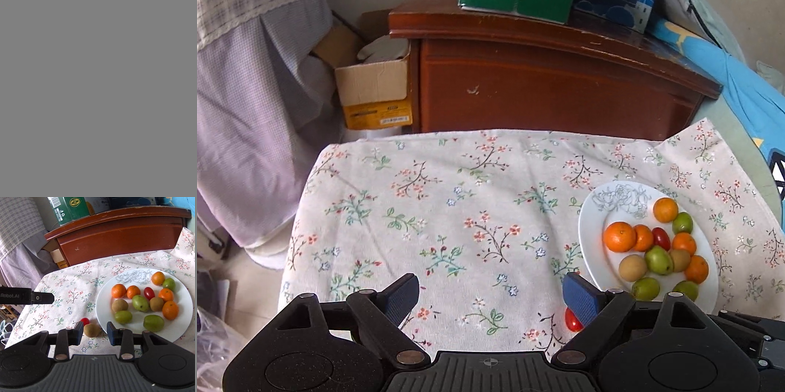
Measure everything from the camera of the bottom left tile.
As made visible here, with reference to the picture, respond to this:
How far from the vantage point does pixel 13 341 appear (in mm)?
237

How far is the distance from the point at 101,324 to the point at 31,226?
0.621m

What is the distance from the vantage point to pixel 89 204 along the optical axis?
25.6cm

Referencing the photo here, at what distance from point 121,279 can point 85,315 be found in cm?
12.6

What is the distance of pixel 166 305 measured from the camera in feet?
0.550

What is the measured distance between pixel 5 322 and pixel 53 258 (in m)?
0.582

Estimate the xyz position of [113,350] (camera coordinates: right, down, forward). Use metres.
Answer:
(0.027, 0.094, 0.170)

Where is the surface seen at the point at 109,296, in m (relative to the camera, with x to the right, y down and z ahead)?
(0.027, 0.005, 0.248)

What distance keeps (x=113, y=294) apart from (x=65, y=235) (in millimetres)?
268

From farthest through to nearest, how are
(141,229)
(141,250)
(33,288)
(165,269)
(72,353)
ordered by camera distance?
(33,288) > (141,250) > (141,229) > (165,269) > (72,353)

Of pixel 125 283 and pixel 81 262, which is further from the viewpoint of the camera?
pixel 81 262

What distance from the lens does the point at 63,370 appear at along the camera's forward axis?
43mm

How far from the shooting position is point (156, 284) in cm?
22.4

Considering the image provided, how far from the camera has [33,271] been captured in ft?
1.724

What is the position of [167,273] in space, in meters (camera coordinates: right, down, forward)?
(0.183, -0.057, 0.248)

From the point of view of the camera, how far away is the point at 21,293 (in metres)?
0.107

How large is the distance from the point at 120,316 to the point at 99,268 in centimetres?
20.6

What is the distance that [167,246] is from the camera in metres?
0.295

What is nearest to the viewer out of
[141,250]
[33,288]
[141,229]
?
[141,229]

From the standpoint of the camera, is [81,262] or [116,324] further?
[81,262]

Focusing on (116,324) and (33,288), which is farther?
(33,288)

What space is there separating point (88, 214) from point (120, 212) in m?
0.091

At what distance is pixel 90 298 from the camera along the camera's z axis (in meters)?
0.275
